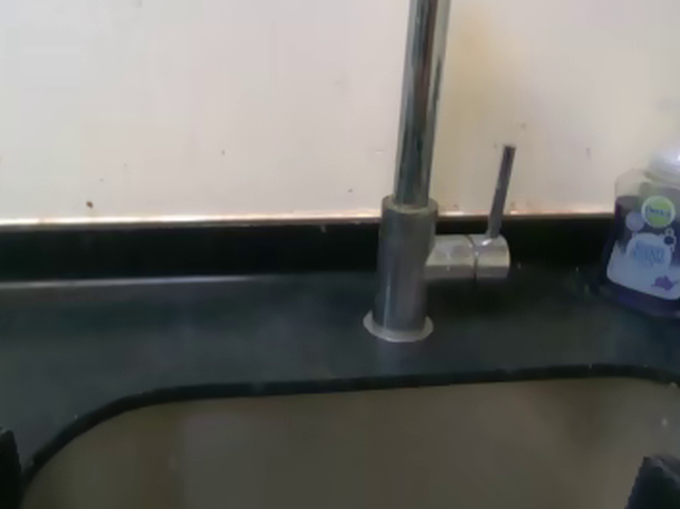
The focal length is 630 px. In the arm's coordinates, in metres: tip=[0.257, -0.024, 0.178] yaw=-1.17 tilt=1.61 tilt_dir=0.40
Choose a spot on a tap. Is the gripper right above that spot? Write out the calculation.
Tap: pixel (421, 131)
Going straight down, the gripper lands: below the picture
Offset right in the picture: about 0.051 m
Offset up in the picture: about 0.300 m
Picture right, in the arm's axes = (cos(yaw), sin(yaw)) = (cos(-1.17), sin(-1.17)) = (0.390, -0.921)
Picture up, in the arm's axes = (-sin(yaw), cos(yaw)) = (0.921, 0.390)
Move = offset right * picture right + offset up * picture up = 0.051 * (0.390, -0.921) + 0.300 * (0.921, 0.390) = (0.296, 0.070) m
New position = tip + move = (0.257, -0.024) + (0.296, 0.070) = (0.553, 0.046) m
Distance to move = sqrt(0.296^2 + 0.070^2) = 0.304 m
Lined up (within 0.02 m)? 0.304 >= 0.02, so no
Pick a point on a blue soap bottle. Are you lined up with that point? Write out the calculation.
Blue soap bottle: pixel (667, 233)
Going straight down, the gripper lands: below the picture
Offset right in the picture: about 0.238 m
Offset up in the picture: about 0.346 m
Picture right, in the arm's axes = (cos(yaw), sin(yaw)) = (cos(-1.17), sin(-1.17)) = (0.390, -0.921)
Picture up, in the arm's axes = (-sin(yaw), cos(yaw)) = (0.921, 0.390)
Move = offset right * picture right + offset up * picture up = 0.238 * (0.390, -0.921) + 0.346 * (0.921, 0.390) = (0.411, -0.084) m
New position = tip + move = (0.257, -0.024) + (0.411, -0.084) = (0.668, -0.108) m
Distance to move = sqrt(0.411^2 + (-0.084)^2) = 0.419 m
Lined up (within 0.02 m)? 0.419 >= 0.02, so no
